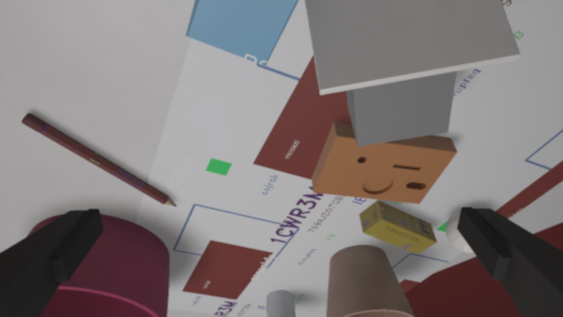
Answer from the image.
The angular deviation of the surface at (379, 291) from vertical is 10°.
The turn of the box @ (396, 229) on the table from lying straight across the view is 34°.
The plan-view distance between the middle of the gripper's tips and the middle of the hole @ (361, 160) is 16.2cm.
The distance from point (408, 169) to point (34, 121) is 27.9cm.
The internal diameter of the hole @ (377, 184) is 2.5cm.
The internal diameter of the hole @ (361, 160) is 0.7cm.
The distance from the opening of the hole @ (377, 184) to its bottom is 0.4cm.
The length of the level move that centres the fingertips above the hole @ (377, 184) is 19.6cm.
